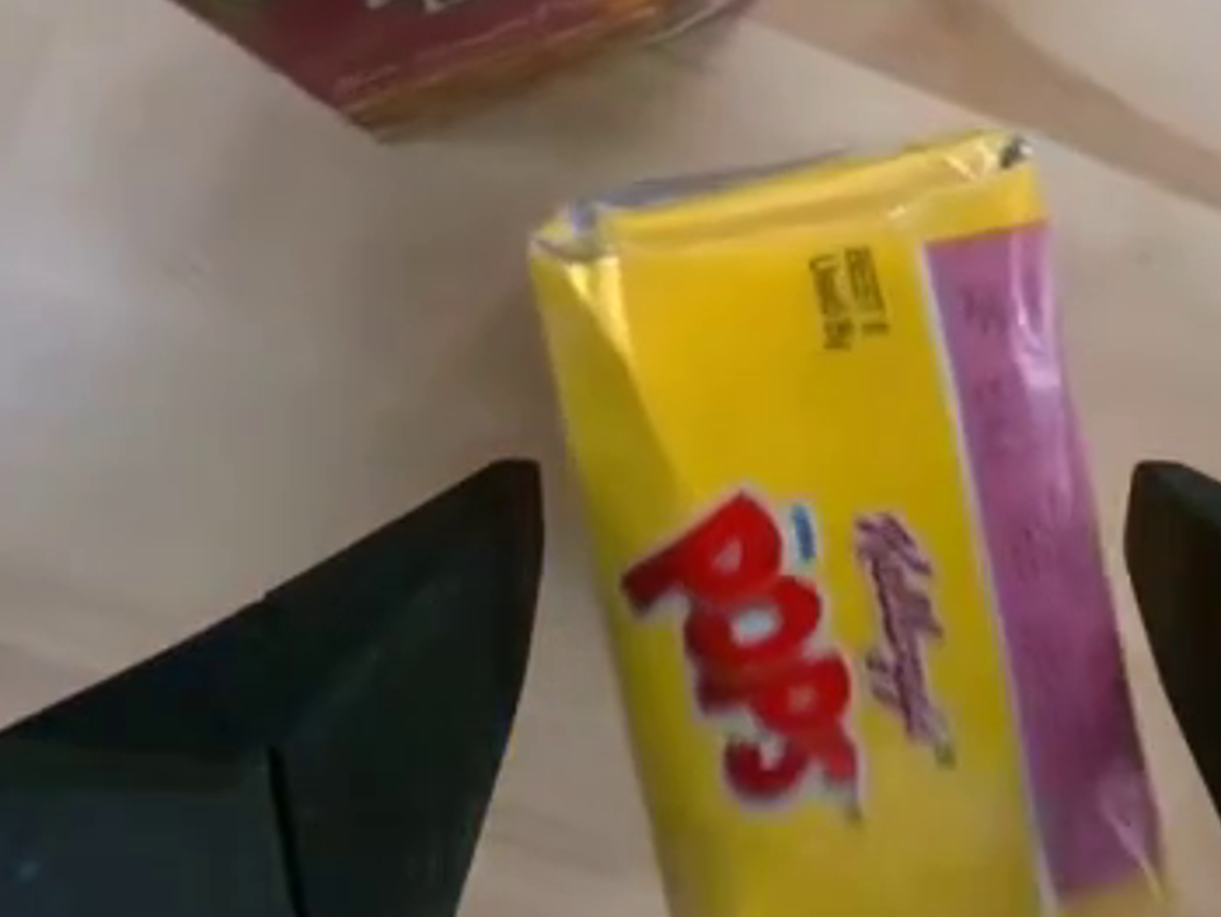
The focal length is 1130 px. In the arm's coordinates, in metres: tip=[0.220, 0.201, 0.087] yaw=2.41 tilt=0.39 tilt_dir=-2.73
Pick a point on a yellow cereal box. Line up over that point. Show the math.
Yellow cereal box: pixel (828, 521)
Spot straight below the gripper: (851, 517)
Offset right in the picture ≈ -0.007 m
Offset up in the picture ≈ 0.003 m
Picture right, in the arm's axes = (cos(yaw), sin(yaw)) = (cos(2.41), sin(2.41)) = (-0.744, 0.668)
Picture up, in the arm's axes = (-sin(yaw), cos(yaw)) = (-0.668, -0.744)
Move = offset right · picture right + offset up · picture up = -0.007 · (-0.744, 0.668) + 0.003 · (-0.668, -0.744) = (0.003, -0.007) m
New position = tip + move = (0.220, 0.201) + (0.003, -0.007) = (0.223, 0.194) m
Distance to move = √(0.003² + (-0.007)²) = 0.008 m
Lined up before moving (within 0.02 m)? 0.008 < 0.02, so yes
